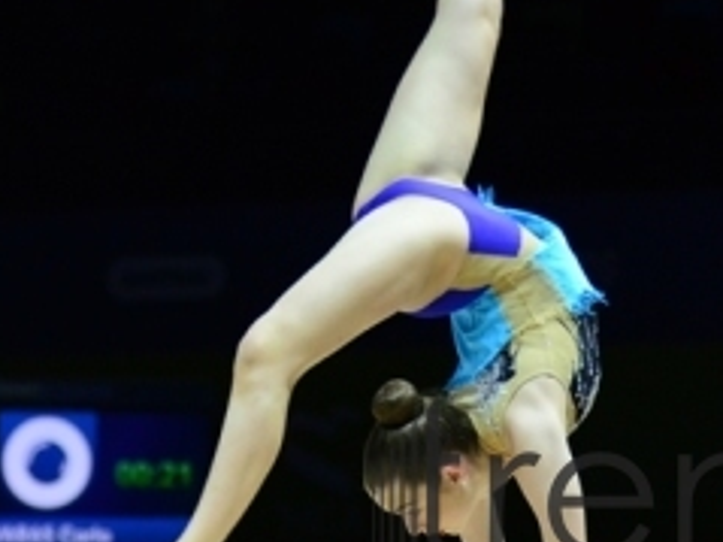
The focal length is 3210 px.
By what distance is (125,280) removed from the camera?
1354 cm

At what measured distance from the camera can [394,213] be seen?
7.53 meters

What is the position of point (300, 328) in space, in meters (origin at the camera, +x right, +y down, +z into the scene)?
(-0.14, 0.13, 7.39)

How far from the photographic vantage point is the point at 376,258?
7413 millimetres

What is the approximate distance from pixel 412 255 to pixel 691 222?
543 centimetres

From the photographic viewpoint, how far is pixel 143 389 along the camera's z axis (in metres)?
13.2

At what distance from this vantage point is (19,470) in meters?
13.3

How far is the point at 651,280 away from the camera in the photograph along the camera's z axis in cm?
1286

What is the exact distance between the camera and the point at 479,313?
26.6 feet

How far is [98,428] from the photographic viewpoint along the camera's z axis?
13.2 meters

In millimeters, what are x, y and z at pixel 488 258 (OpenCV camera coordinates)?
(305, -29, 7753)

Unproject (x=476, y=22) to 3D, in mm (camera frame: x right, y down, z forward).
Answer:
(276, -596, 7721)

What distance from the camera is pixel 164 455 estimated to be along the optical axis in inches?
519
